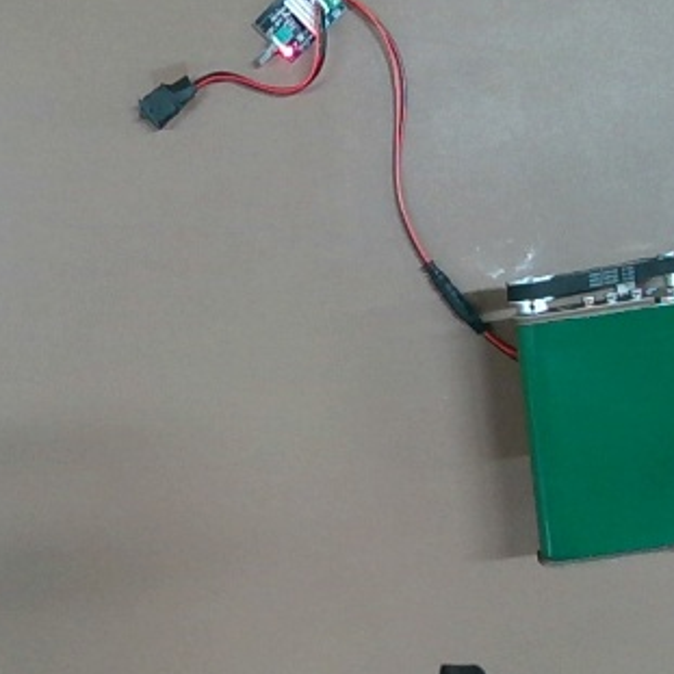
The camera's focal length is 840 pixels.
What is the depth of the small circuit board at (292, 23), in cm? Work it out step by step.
True size ≈ 3.5 cm
Edges: (272, 4), (313, 43)
Size in the image = sqrt((313 - 272)^2 + (43 - 4)^2) = 57 px
Depth = focal length * true size / size in the image = 840 * 3.5 / 57 = 51.6 cm
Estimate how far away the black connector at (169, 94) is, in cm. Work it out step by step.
True size ≈ 3.8 cm
Edges: (145, 119), (187, 78)
Size in the image = sqrt((187 - 145)^2 + (119 - 78)^2) = 59 px
Depth = focal length * true size / size in the image = 840 * 3.8 / 59 = 54.1 cm
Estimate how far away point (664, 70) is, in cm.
53.9
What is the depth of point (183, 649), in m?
0.606
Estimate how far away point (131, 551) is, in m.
0.597
